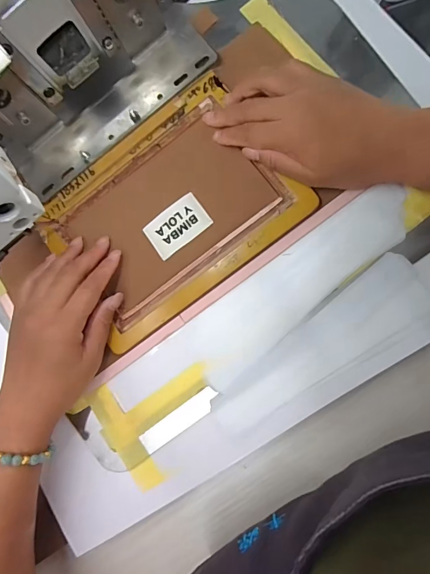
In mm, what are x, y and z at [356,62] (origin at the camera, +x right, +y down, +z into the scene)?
(127, -201, 319)

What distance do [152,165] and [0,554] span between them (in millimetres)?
347

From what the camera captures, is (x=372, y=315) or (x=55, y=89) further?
(x=55, y=89)

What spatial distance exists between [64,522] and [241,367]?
0.217 metres

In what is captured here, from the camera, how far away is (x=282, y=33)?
335 mm

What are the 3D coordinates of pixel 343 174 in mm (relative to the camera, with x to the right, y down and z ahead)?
(103, -90, 286)

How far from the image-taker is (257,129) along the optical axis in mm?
293

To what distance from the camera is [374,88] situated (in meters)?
0.316

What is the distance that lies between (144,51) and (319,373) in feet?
1.115

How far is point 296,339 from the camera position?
0.306 meters

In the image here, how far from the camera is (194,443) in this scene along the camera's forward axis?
0.312 m

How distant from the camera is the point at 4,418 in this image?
28.9cm

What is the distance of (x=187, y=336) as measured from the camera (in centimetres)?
32.2

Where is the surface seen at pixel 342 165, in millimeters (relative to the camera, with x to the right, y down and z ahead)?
(100, -96, 280)

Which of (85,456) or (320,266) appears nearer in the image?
(320,266)

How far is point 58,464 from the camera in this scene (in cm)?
33.4

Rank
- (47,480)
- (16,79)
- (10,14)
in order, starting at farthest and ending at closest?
(47,480) > (16,79) > (10,14)

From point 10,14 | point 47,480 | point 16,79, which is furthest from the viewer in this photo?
point 47,480

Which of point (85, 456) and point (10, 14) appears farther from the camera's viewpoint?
point (85, 456)

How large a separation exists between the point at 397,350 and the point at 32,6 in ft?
1.283

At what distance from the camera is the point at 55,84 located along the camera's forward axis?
1.075 feet

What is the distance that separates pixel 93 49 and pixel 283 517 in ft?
1.366
